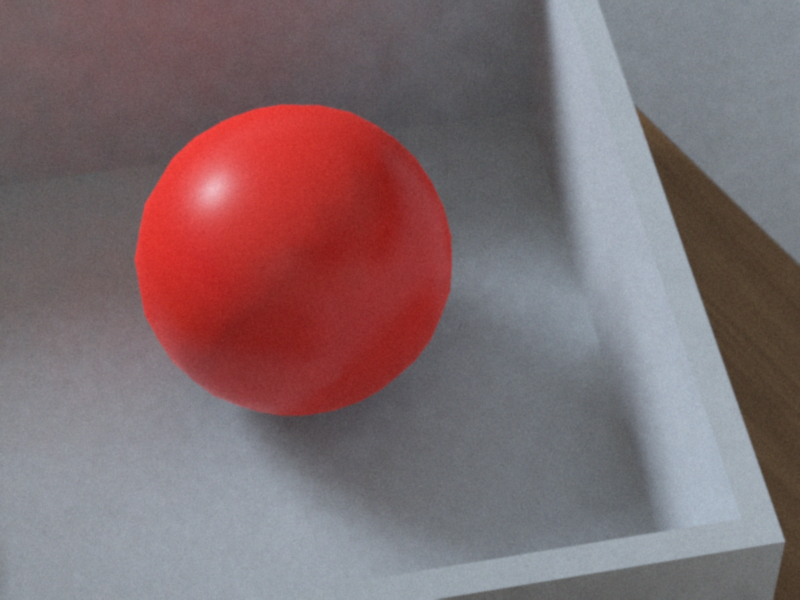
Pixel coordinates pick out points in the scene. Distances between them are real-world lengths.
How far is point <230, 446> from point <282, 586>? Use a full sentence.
Point <230, 446> and point <282, 586> sit about 1.7 inches from each other.
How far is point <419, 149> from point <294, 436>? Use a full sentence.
Point <419, 149> and point <294, 436> sit about 3.9 inches from each other.
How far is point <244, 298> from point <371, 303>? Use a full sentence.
Point <244, 298> and point <371, 303> sit about 1.1 inches from each other.
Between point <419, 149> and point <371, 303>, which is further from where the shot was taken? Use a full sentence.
Between point <371, 303> and point <419, 149>, the one lying at greater depth is point <419, 149>.
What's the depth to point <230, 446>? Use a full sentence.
The camera sees point <230, 446> at a depth of 23.7 inches.
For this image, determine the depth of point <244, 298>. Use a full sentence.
Relative to the camera, point <244, 298> sits at a depth of 21.9 inches.
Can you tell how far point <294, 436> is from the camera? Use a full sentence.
The estimated depth of point <294, 436> from the camera is 23.8 inches.
